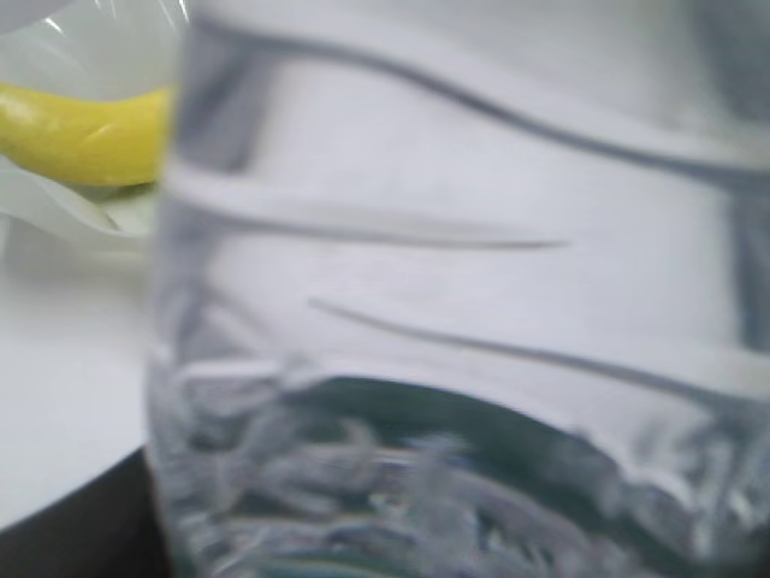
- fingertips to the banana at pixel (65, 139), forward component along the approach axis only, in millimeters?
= 136
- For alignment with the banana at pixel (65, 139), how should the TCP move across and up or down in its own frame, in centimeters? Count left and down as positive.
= (12.9, -3.9)
